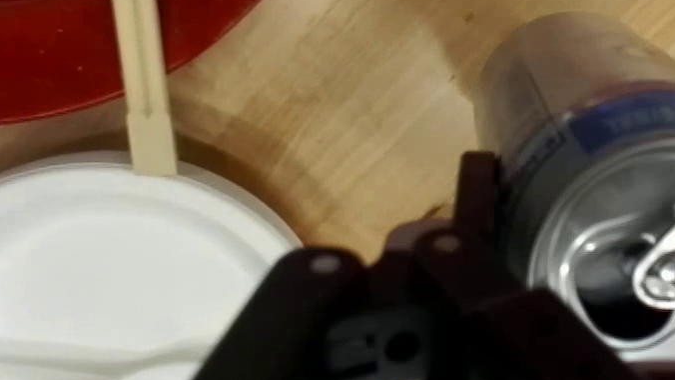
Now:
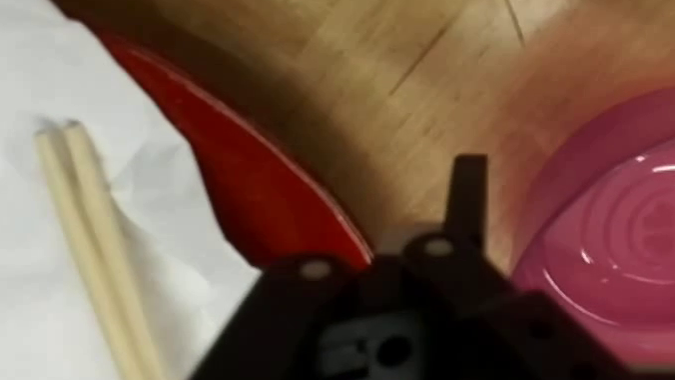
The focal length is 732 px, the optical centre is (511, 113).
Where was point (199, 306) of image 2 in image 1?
out of view
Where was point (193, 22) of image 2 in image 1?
out of view
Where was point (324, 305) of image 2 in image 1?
on the gripper
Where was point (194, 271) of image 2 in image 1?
out of view
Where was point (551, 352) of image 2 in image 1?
on the gripper
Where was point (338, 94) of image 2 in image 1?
out of view
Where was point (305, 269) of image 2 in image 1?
on the gripper
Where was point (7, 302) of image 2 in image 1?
out of view
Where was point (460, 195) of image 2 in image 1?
on the gripper
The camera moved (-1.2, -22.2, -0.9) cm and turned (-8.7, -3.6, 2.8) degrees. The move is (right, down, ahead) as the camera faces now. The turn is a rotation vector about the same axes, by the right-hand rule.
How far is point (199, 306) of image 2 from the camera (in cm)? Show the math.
In image 1: out of view, so can't triangulate
Depth: about 21.0 cm
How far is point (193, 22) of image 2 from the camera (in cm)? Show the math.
In image 1: out of view, so can't triangulate
Depth: about 18.3 cm
